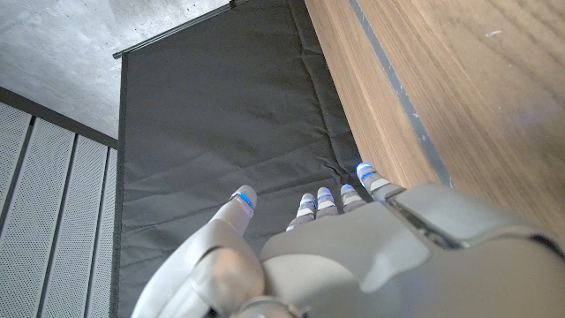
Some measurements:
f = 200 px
When you look at this picture and think about how far things are from the camera, which would you say is nearer, the spot at (x=436, y=13) or the spot at (x=142, y=171)? Tell me briefly. The spot at (x=436, y=13), it seems.
When you look at this picture and think about how far things are from the camera, which would you say is nearer, the spot at (x=468, y=173) or the spot at (x=246, y=145)? Tell me briefly. The spot at (x=468, y=173), it seems.
When you look at this picture and think about how far things are from the camera, which would you say is nearer, the spot at (x=442, y=49) or the spot at (x=55, y=255)? Tell me briefly. The spot at (x=442, y=49), it seems.
Estimate the distance that separates the spot at (x=55, y=255) and the spot at (x=442, y=49). Tell me briefly. Roughly 165.5 centimetres.
I'd like to know the distance between the spot at (x=142, y=171) and the spot at (x=436, y=13). Tell me briefly. Looks like 84.1 centimetres.
